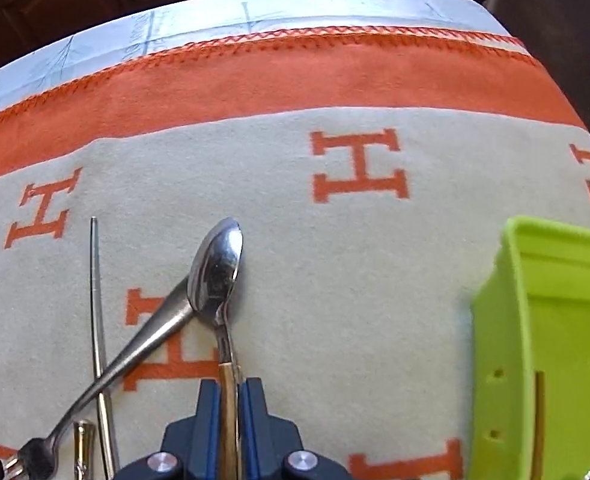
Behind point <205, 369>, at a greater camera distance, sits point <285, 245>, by 2.4 centimetres.
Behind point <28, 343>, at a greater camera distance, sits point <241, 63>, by 8.5 centimetres.
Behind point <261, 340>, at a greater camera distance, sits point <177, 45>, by 11.1 centimetres.
